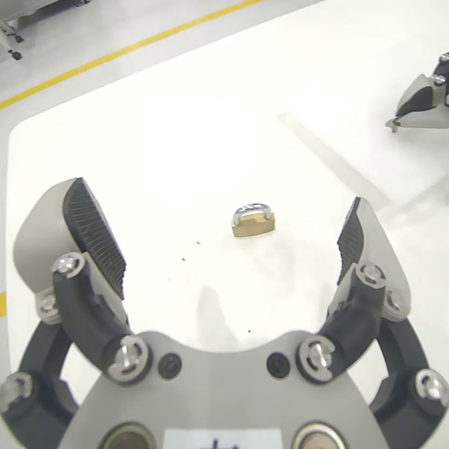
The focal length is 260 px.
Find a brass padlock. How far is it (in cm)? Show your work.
Pixel: (252, 221)
Edges: (232, 224), (274, 215)
Size in pixels = √((274 - 232)² + (224 - 215)²) = 43 px
Actual size ≈ 4.0 cm
Distance from the camera = focal length × actual size / size in pixels = 260 × 4.0 / 43 = 24.2 cm
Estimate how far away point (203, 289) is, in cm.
26.1
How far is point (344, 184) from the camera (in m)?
0.297
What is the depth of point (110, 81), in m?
1.840
